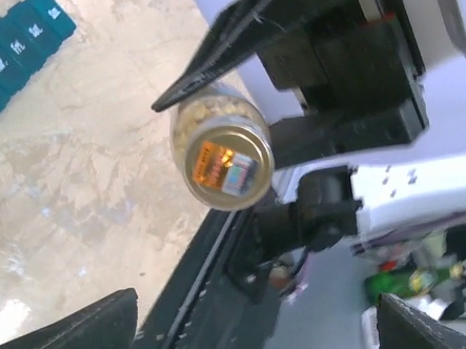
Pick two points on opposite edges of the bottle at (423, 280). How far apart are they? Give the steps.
Real span ≈ 19.3 cm
Opposite edges: (365, 289), (463, 275)
Span in pixels = sqrt((463 - 365)^2 + (289 - 275)^2) = 99 px
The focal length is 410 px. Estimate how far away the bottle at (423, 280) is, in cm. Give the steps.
Distance = focal length * real span / span in pixels = 410 * 19.3 / 99 = 79.9 cm
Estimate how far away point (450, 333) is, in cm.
10.1
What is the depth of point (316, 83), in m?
0.242
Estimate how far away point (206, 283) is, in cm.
45.0
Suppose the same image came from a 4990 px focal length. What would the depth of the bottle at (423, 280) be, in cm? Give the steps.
Distance = focal length * real span / span in pixels = 4990 * 19.3 / 99 = 972.8 cm
